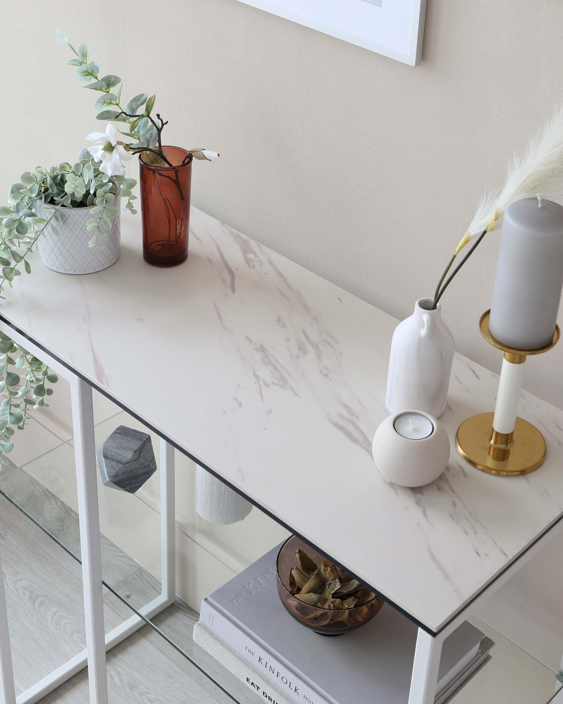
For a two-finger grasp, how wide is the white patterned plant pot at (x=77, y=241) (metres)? 0.103 m or so.
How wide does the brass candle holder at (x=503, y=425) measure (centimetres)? I'd estimate 8.5 cm.
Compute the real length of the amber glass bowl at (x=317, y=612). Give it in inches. My estimate is 4.7 in.
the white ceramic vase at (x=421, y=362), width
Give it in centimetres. I'd say 6.6 cm.
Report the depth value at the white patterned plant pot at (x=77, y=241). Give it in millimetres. 1572 mm, roughly.
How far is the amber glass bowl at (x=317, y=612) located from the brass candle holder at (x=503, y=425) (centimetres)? About 31.6 cm, straight-line.
